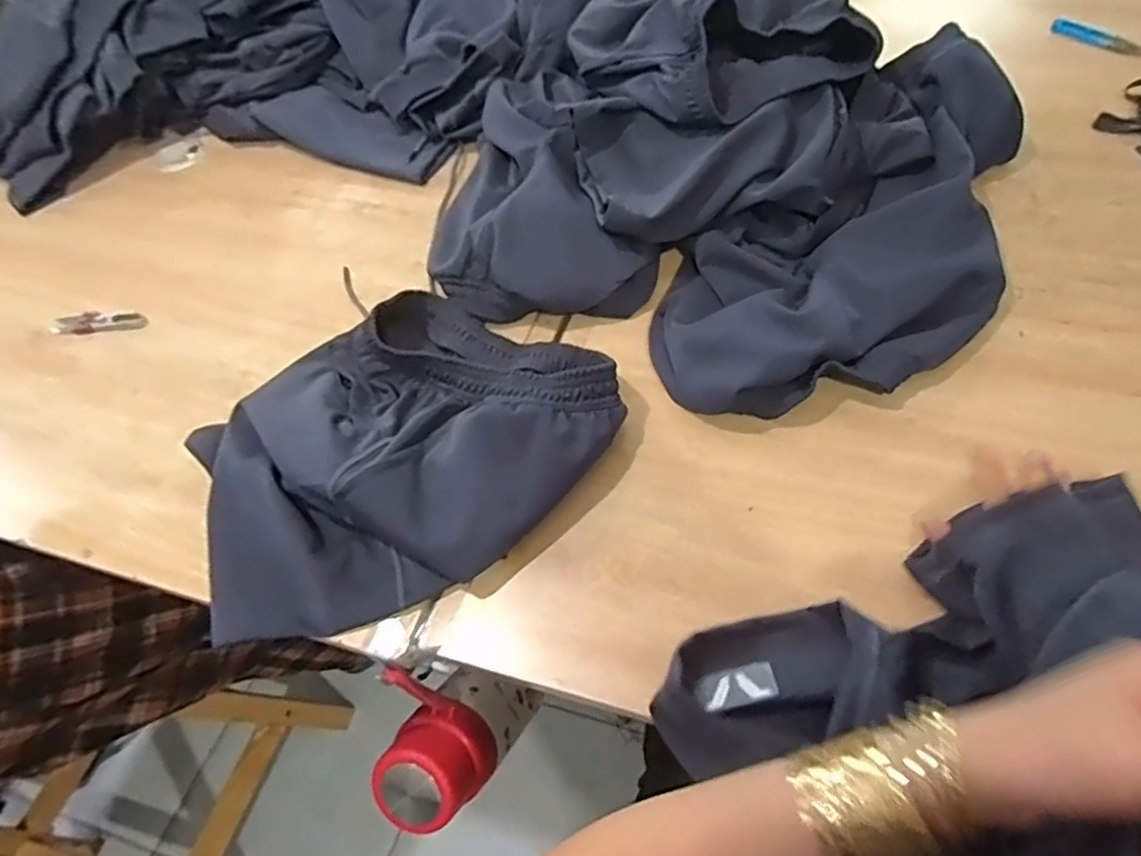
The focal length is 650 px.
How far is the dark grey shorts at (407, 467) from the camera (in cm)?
55.2
